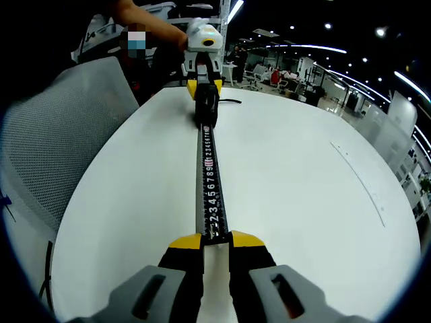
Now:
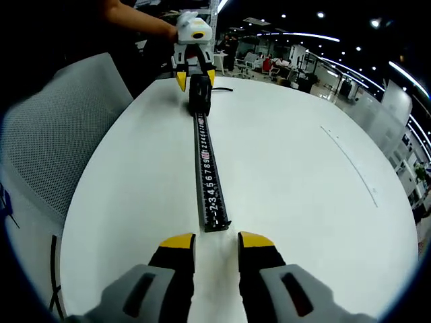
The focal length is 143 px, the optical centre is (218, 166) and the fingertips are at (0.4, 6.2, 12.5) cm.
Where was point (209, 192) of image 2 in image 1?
[210, 202]
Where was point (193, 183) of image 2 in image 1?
[193, 192]
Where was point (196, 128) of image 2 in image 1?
[200, 136]
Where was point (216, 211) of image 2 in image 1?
[217, 222]
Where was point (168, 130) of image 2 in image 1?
[173, 139]
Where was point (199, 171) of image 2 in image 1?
[201, 179]
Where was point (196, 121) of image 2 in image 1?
[202, 130]
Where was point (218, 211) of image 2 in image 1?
[218, 222]
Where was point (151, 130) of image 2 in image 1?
[154, 139]
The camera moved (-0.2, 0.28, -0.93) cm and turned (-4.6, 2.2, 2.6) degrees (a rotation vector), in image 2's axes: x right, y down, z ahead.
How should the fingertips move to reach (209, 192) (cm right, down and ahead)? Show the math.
In image 1: (210, 202)
Lens distortion: small
Without the rotation = (210, 202) rotated by (4.6, -2.2, -2.6) degrees = (206, 191)
Parallax in x = 206 - 209 = -3 px, too small to triangulate
Depth by eye ≈ 15.0 cm
Right of the camera = (x - centre x) * depth / focal length = (209 - 218) * 15.0 / 143 = -0.9 cm
Down from the camera = (y - centre y) * depth / focal length = (192 - 166) * 15.0 / 143 = 2.7 cm
Offset = (right, down, depth) - fingertips = (-0.9, 2.7, 15.0) - (0.4, 6.2, 12.5) = (-1.3, -3.5, 2.5) cm
Would the fingertips close on that exact spot? no
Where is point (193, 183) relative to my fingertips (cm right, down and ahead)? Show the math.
In image 1: (193, 192)
Lens distortion: small
Without the rotation = (193, 192) rotated by (4.6, -2.2, -2.6) degrees = (189, 182)
Parallax in x = 189 - 193 = -4 px, too small to triangulate
Depth by eye ≈ 17.6 cm
Right of the camera = (x - centre x) * depth / focal length = (193 - 218) * 17.6 / 143 = -3.1 cm
Down from the camera = (y - centre y) * depth / focal length = (183 - 166) * 17.6 / 143 = 2.1 cm
Offset = (right, down, depth) - fingertips = (-3.1, 2.1, 17.6) - (0.4, 6.2, 12.5) = (-3.5, -4.1, 5.1) cm
Would the fingertips close on that exact spot? no
